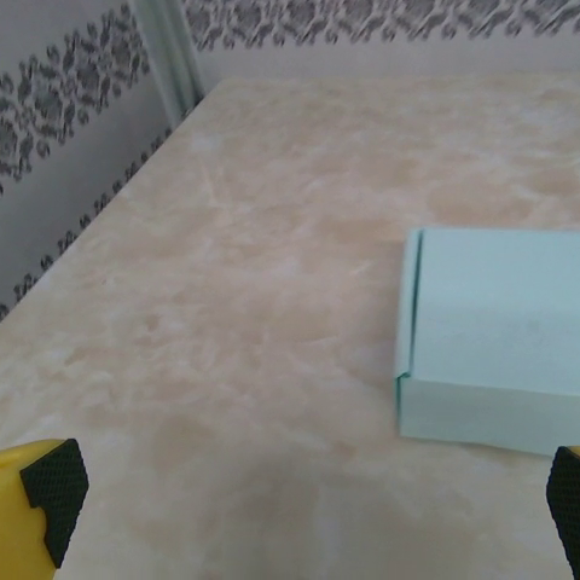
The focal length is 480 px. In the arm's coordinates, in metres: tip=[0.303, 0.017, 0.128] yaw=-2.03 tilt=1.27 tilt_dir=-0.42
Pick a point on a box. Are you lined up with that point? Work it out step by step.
Box: pixel (544, 341)
Going straight down, the gripper lands: below the image
Error right in the image ≈ 0.088 m
Error up in the image ≈ 0.086 m
Image right, in the arm's axes = (cos(yaw), sin(yaw)) = (cos(-2.03), sin(-2.03)) = (-0.443, -0.896)
Image up, in the arm's axes = (-sin(yaw), cos(yaw)) = (0.896, -0.443)
Move = error right * image right + error up * image up = 0.088 * (-0.443, -0.896) + 0.086 * (0.896, -0.443) = (0.038, -0.117) m
Goal = tip + move = (0.303, 0.017) + (0.038, -0.117) = (0.341, -0.100) m
Distance to move = sqrt(0.038^2 + (-0.117)^2) = 0.123 m
Lined up (within 0.02 m)? 0.123 >= 0.02, so no
